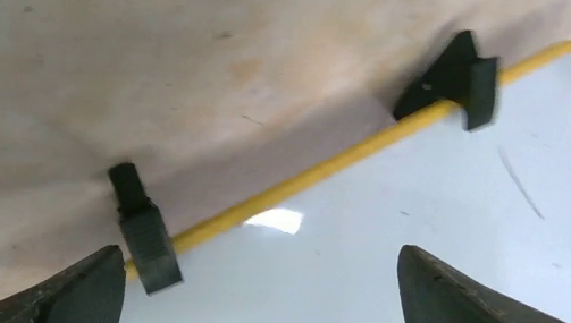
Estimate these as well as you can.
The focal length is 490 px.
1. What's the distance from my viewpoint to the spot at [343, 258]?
Approximately 0.205 m.
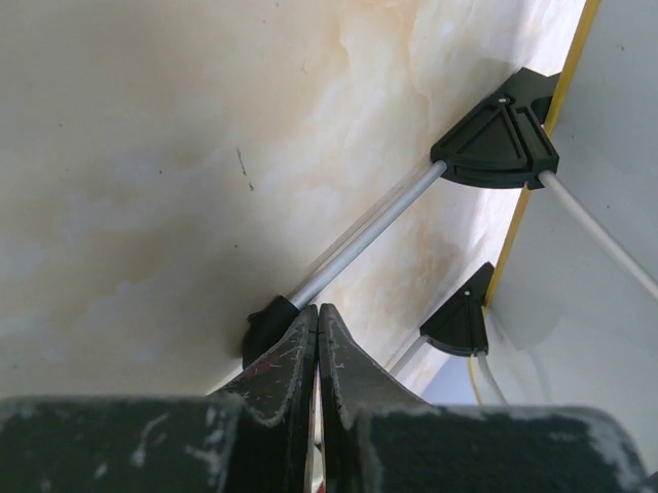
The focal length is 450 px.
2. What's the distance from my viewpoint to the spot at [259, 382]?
Approximately 0.081 m.
